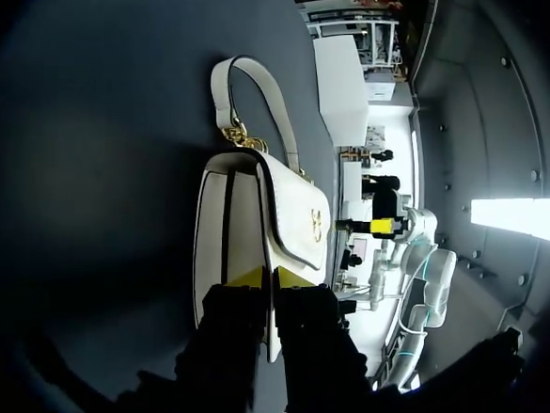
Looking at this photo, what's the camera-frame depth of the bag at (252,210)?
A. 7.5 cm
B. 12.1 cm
B. 12.1 cm
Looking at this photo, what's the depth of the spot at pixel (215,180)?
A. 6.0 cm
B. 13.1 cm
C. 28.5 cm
B. 13.1 cm
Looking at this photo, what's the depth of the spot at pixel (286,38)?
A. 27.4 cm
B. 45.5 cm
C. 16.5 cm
A. 27.4 cm
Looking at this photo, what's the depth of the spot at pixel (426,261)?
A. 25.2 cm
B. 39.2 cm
B. 39.2 cm
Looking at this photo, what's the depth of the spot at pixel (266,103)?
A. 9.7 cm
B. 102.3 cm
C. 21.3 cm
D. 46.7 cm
C. 21.3 cm
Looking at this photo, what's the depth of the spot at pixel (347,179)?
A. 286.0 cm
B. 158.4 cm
B. 158.4 cm
